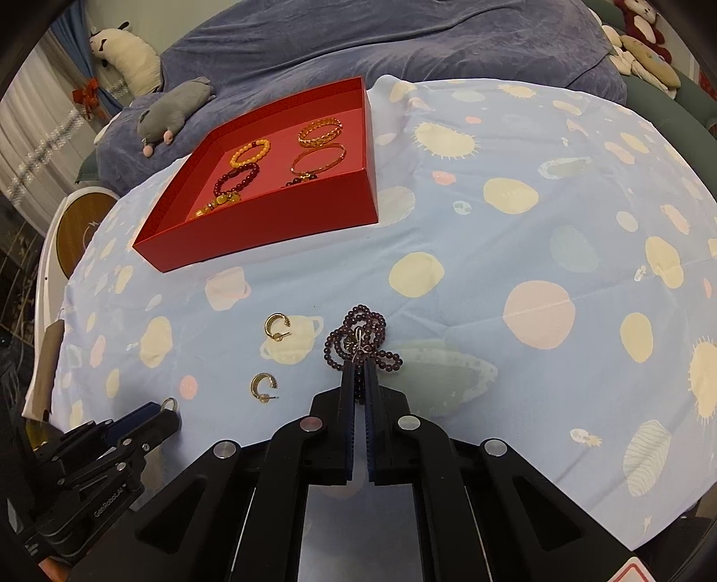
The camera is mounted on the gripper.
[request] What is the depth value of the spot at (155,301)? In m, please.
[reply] 0.226
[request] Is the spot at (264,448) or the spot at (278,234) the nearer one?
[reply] spot at (264,448)
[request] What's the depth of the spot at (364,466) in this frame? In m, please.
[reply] 0.123
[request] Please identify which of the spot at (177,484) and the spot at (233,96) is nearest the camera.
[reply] spot at (177,484)
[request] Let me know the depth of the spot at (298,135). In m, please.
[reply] 0.309
